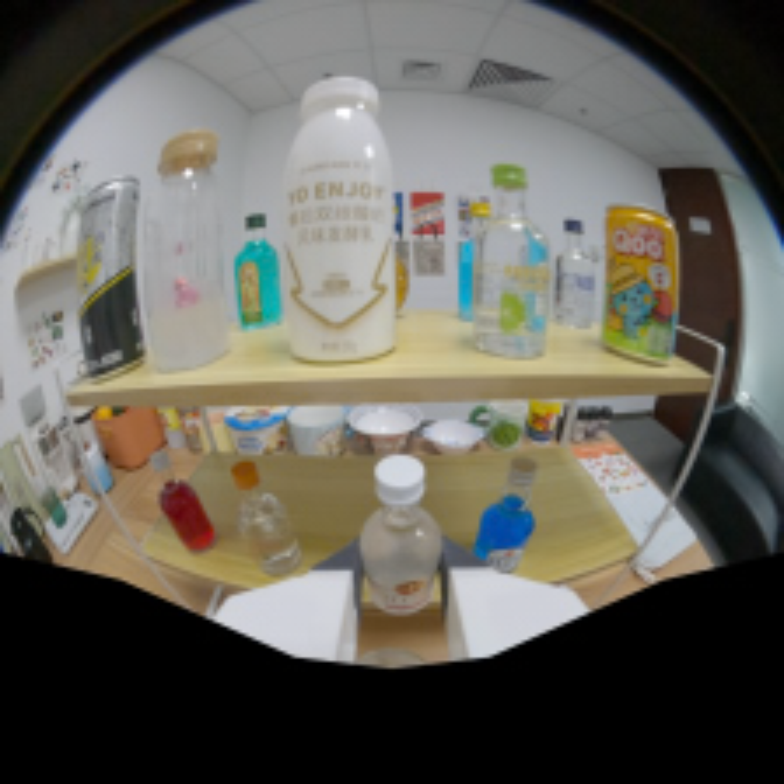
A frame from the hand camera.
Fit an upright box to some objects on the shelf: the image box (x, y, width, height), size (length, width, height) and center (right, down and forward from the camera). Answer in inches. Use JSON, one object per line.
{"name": "clear bottle with orange cap", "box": [231, 462, 70, 116], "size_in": [1.3, 1.0, 3.8], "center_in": [-3.5, 3.9, 7.4]}

